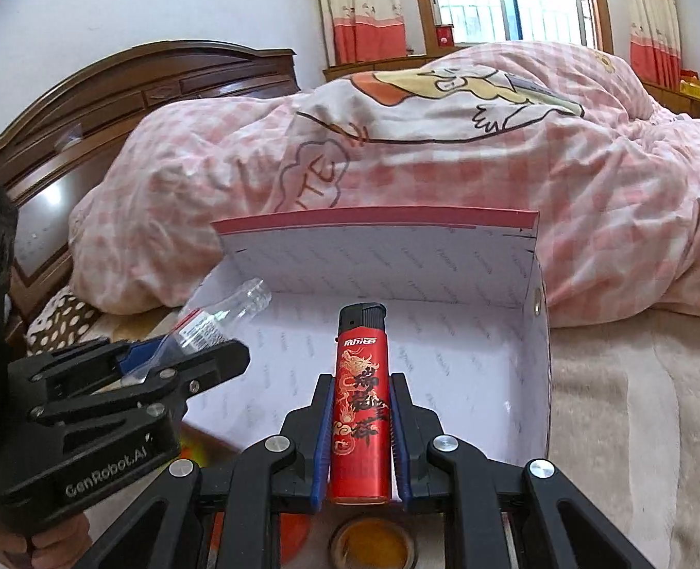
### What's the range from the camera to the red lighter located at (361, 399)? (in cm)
10.0 cm

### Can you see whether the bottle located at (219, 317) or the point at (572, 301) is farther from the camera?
the point at (572, 301)

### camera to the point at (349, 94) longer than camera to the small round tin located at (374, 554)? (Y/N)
Y

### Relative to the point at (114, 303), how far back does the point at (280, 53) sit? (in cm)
117.9 cm

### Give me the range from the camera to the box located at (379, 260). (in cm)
24.8 cm

